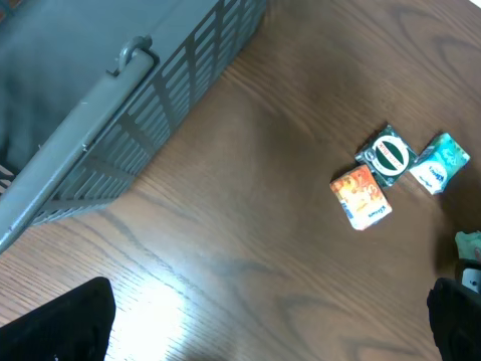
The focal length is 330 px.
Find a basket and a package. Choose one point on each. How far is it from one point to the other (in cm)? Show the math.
Basket: at (12, 191), depth ≈ 16.4 cm
Package: at (356, 189), depth ≈ 42.9 cm
Gap in the image plane ≈ 24.6 cm
Depth gap = 42.9 − 16.4 = 26.5 cm
Distance = √(gap in the image plane² + depth gap²) = √(24.6² + 26.5²) = 36.2 cm
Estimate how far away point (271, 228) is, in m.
0.44
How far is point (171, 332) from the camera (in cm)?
40.3
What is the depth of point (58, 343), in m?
0.07
